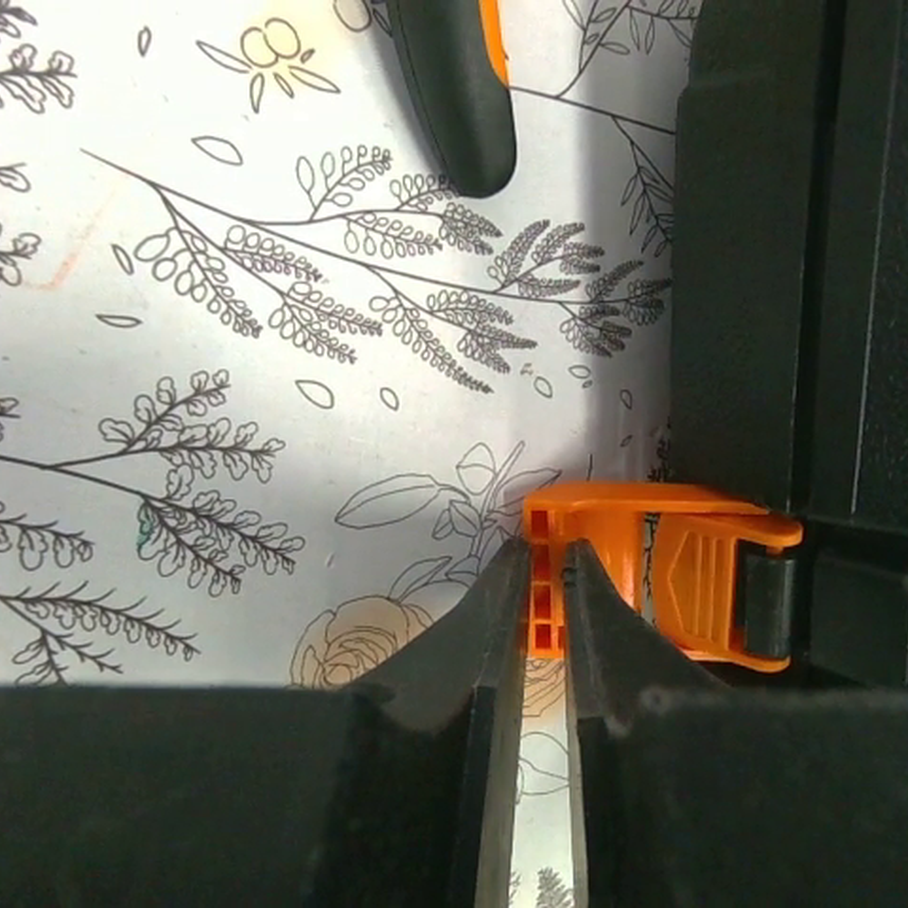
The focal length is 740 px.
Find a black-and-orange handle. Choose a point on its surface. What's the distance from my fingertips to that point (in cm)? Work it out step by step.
Where the fingertips would meet: at (540, 555), depth ~ 14.9 cm
Black-and-orange handle: at (456, 86), depth ~ 10.9 cm
Ahead = object depth - fingertip depth = 10.9 - 14.9 = -4.0 cm
Right of the fingertips ~ -1.1 cm
Down from the fingertips ~ -7.5 cm
Total distance = sqrt(ahead**2 + right**2 + down**2) = sqrt((-4.0)**2 + (-1.1)**2 + (-7.5)**2) = 8.6 cm
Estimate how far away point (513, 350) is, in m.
0.14
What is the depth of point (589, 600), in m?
0.11
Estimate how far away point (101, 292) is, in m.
0.10
